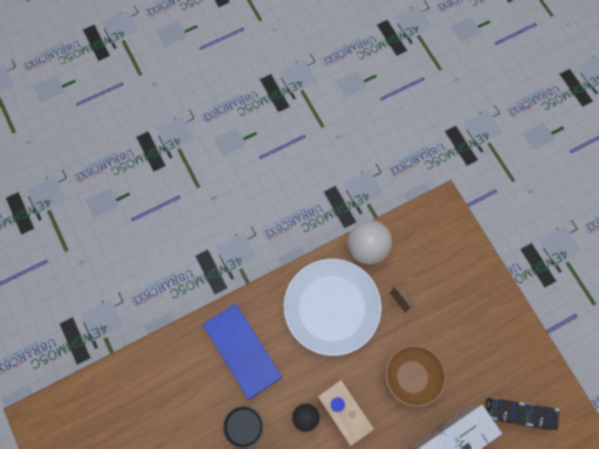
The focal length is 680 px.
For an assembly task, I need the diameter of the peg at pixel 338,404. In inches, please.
0.8

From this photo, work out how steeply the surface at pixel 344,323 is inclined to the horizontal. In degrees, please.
0

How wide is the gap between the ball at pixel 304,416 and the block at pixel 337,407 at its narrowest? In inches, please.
0.4

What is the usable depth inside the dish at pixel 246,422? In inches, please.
0.5

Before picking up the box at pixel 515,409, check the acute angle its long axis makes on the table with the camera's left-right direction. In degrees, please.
10

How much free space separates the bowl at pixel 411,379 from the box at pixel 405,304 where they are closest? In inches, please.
2.1

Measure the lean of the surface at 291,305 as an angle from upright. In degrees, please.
51

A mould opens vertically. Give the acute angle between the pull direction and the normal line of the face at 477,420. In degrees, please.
0

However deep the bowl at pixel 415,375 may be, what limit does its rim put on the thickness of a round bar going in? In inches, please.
3.2

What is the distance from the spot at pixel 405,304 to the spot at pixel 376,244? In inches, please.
3.8

